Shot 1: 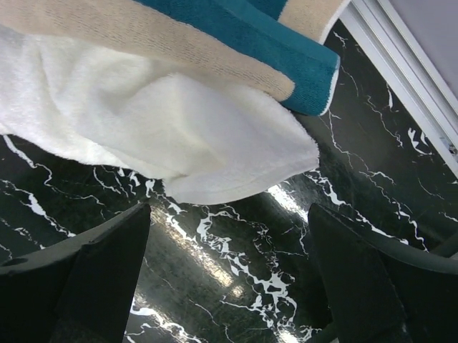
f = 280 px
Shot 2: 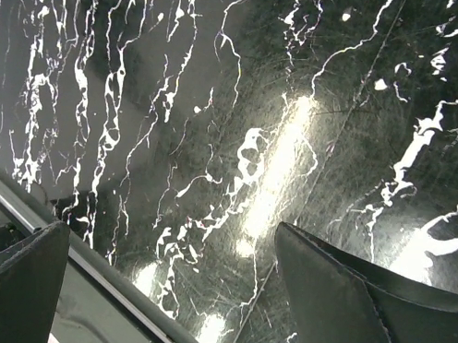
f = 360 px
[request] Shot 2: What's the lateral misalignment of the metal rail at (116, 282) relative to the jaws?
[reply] 0.064 m to the left.
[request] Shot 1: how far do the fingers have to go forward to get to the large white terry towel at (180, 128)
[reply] 0.104 m.
